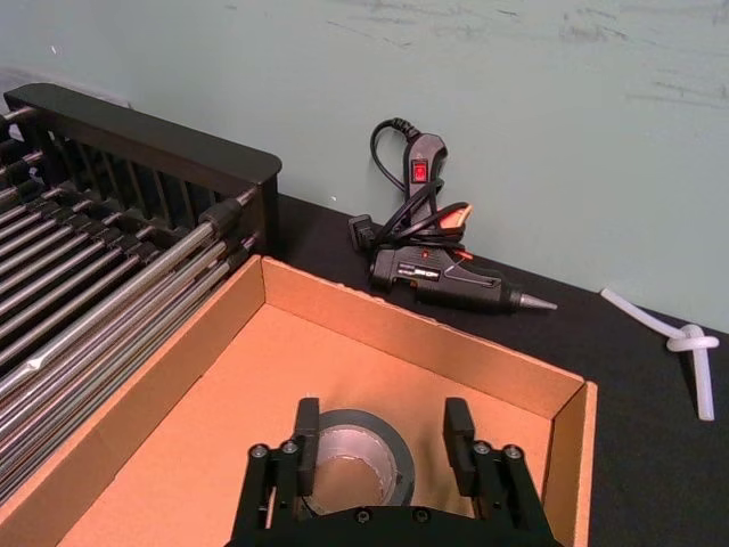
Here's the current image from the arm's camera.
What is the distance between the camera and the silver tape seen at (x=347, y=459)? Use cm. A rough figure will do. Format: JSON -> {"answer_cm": 23}
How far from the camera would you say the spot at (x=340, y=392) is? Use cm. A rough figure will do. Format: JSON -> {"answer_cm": 25}
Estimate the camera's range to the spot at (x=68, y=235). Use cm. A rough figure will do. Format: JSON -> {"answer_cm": 32}
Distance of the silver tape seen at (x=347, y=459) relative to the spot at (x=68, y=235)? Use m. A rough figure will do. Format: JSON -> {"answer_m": 0.26}
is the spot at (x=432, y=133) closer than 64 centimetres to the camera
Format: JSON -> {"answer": true}
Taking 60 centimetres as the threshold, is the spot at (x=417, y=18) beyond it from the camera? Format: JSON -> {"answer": false}
